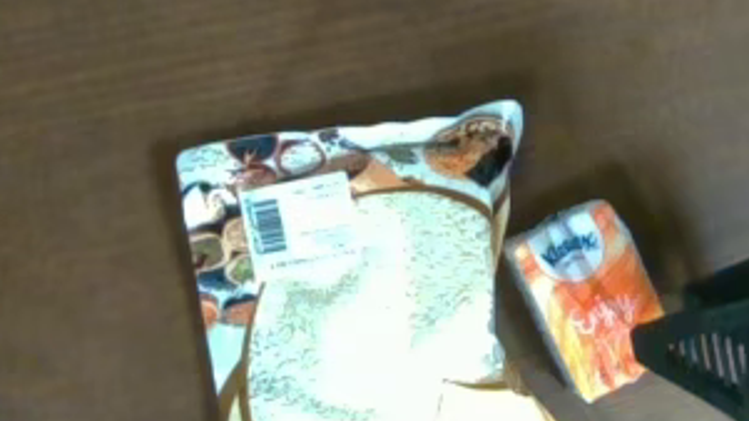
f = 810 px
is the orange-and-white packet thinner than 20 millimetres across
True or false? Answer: false
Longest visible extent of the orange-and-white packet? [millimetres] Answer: 77 millimetres
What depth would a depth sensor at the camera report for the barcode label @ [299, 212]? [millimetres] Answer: 358 millimetres
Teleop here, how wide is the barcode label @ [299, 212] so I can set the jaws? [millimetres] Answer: 48 millimetres
